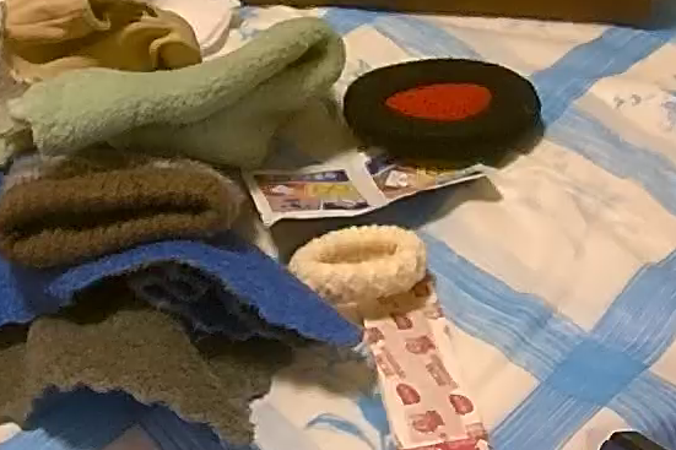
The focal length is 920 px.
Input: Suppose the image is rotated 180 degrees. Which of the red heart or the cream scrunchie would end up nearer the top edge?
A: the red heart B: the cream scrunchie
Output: B: the cream scrunchie
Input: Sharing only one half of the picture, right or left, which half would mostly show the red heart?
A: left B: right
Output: B: right
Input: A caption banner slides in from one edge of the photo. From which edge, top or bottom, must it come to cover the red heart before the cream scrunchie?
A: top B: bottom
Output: A: top
